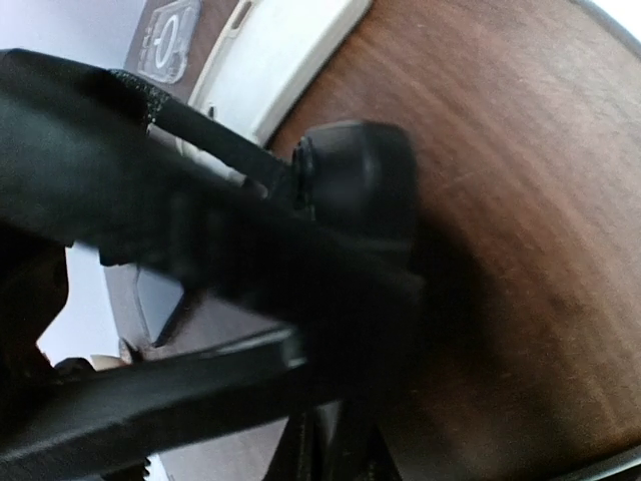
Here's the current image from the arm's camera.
Query: What's the distance from my viewpoint to the spot at pixel (102, 38)? Use a full sentence.
Result: Seen from the camera, the spot at pixel (102, 38) lies at a depth of 40 cm.
Query: Depth comparison between the spot at pixel (501, 253) and the spot at pixel (254, 22): which is farther? Use a full sentence.
Result: Between the spot at pixel (254, 22) and the spot at pixel (501, 253), the one that lies farther from the camera is the spot at pixel (254, 22).
Query: Would you say the spot at pixel (220, 83) is behind the spot at pixel (205, 447), depth-wise, from the camera's view? Reply YES or NO.
Result: NO
Query: the spot at pixel (586, 92) or the spot at pixel (402, 23) nearer to camera
Use a full sentence.
Result: For the spot at pixel (586, 92) versus the spot at pixel (402, 23), closer to the camera is the spot at pixel (586, 92).
Query: Distance from the spot at pixel (254, 22) to the spot at pixel (402, 23)? Use a full sentence.
Result: As the crow flies, the spot at pixel (402, 23) to the spot at pixel (254, 22) is 10 cm.
Query: Length of the straight line joining the spot at pixel (586, 92) and the spot at pixel (220, 83)? Use a full sentence.
Result: A straight line from the spot at pixel (586, 92) to the spot at pixel (220, 83) would be 19 cm long.
Query: Estimate how far the spot at pixel (102, 38) lies from the spot at pixel (501, 253) in the physical scene. Use a full sentence.
Result: The segment joining the spot at pixel (501, 253) and the spot at pixel (102, 38) has a length of 64 cm.
